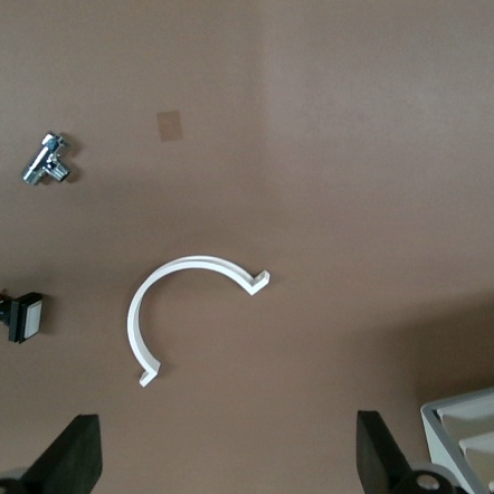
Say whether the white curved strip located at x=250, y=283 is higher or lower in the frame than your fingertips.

higher

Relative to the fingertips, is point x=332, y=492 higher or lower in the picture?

lower

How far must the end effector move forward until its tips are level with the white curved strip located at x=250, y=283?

32.5 cm

